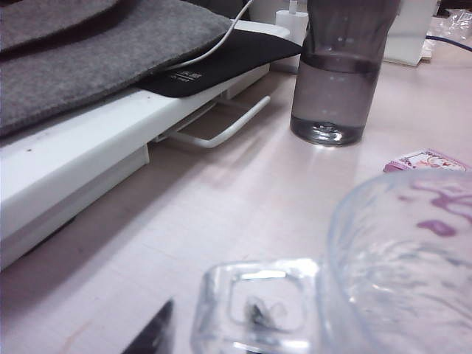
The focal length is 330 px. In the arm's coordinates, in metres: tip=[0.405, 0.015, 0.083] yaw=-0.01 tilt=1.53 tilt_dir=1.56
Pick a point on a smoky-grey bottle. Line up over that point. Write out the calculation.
Smoky-grey bottle: pixel (348, 29)
Where the gripper would land: below the image
Offset right in the image ≈ 0.088 m
Offset up in the image ≈ 0.216 m
Image right, in the arm's axes = (cos(yaw), sin(yaw)) = (cos(-0.01), sin(-0.01)) = (1.000, -0.010)
Image up, in the arm's axes = (-sin(yaw), cos(yaw)) = (0.010, 1.000)
Move = offset right × image right + offset up × image up = 0.088 × (1.000, -0.010) + 0.216 × (0.010, 1.000) = (0.090, 0.215) m
New position = tip + move = (0.405, 0.015) + (0.090, 0.215) = (0.495, 0.230) m
Length of the move = √(0.090² + 0.215²) = 0.233 m
Lined up already (within 0.02 m)? 0.233 ≥ 0.02, so no
